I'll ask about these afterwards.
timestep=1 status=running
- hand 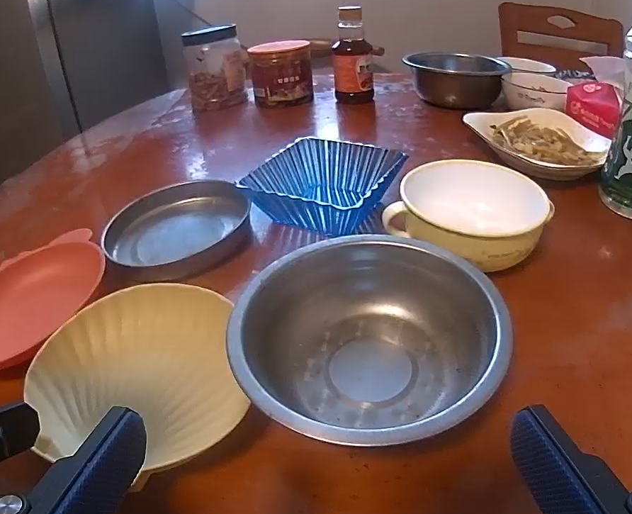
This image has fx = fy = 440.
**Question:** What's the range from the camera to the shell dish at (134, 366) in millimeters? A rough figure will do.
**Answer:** 259 millimeters

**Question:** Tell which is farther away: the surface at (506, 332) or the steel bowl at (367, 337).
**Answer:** the steel bowl at (367, 337)

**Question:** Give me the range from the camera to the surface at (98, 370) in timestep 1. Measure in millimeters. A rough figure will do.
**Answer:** 253 millimeters

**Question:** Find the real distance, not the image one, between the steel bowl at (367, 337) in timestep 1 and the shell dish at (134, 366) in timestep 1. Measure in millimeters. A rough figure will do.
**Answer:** 151 millimeters

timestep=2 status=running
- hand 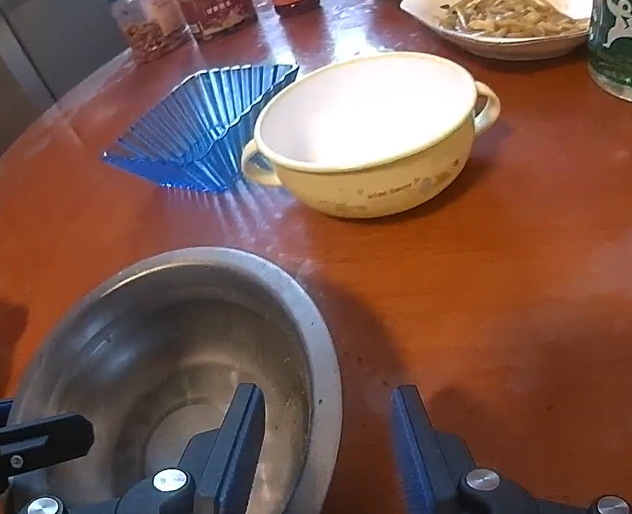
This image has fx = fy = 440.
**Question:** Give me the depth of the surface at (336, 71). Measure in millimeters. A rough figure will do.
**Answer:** 243 millimeters

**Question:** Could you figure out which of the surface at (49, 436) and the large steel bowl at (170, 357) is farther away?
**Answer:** the large steel bowl at (170, 357)

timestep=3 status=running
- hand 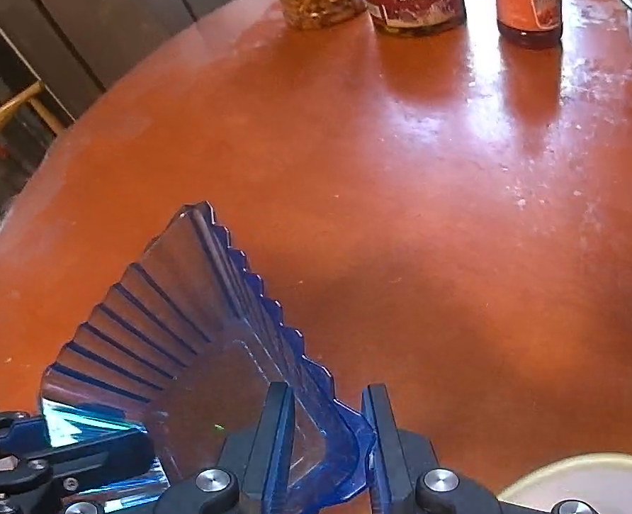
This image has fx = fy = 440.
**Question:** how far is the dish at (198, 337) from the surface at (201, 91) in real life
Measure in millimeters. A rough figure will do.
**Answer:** 350 millimeters

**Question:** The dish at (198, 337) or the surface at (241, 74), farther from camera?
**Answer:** the surface at (241, 74)

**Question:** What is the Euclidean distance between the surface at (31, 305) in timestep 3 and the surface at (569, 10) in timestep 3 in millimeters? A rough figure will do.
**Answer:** 602 millimeters

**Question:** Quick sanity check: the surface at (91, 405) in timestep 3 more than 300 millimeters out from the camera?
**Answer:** no

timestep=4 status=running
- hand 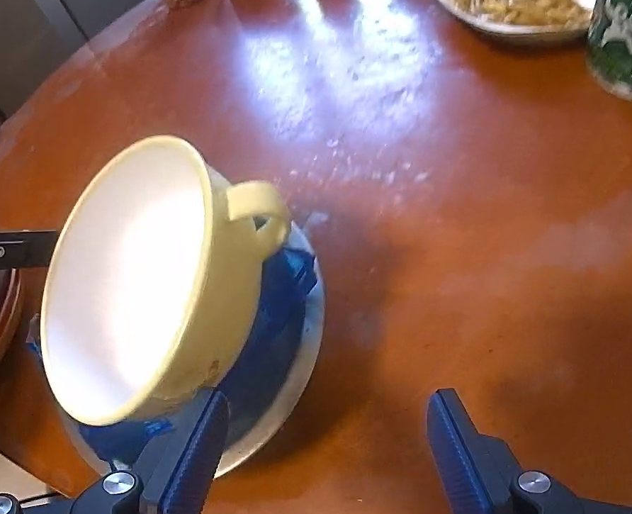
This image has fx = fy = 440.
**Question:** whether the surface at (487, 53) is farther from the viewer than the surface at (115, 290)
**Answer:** yes

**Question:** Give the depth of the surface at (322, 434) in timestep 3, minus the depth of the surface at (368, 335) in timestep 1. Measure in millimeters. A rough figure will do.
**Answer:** -134 millimeters

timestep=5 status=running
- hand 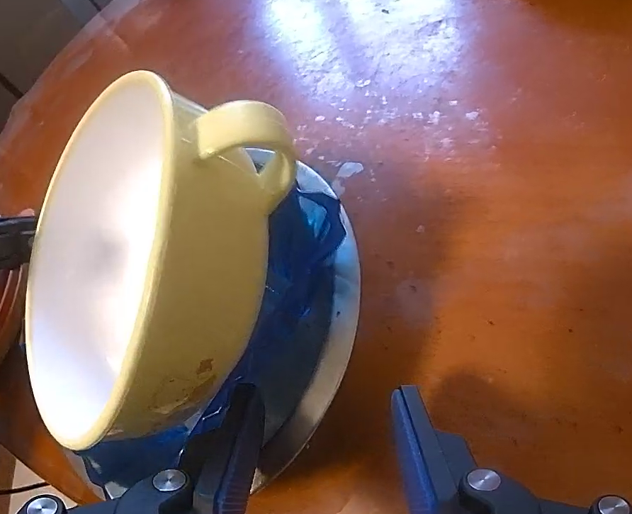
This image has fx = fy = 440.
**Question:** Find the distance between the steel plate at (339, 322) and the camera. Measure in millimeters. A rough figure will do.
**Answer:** 126 millimeters

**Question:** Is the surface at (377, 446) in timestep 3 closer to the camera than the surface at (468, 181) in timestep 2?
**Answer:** yes

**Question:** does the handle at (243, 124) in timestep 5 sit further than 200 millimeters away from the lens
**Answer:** no

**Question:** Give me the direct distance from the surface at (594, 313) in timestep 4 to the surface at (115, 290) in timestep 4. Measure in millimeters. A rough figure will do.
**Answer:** 223 millimeters

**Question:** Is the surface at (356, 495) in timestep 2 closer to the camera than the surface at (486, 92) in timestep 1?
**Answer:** yes

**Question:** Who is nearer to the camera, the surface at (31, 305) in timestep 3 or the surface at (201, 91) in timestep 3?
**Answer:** the surface at (31, 305) in timestep 3

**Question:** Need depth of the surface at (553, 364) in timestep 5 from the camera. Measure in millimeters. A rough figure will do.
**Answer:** 131 millimeters

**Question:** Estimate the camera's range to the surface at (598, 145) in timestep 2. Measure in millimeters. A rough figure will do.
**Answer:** 205 millimeters

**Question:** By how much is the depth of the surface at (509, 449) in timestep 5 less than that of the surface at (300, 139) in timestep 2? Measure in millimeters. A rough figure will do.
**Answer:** 109 millimeters

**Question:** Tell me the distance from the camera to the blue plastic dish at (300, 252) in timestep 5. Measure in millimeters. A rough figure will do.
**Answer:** 129 millimeters

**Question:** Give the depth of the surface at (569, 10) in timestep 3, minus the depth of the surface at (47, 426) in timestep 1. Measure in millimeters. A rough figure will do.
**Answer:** 134 millimeters

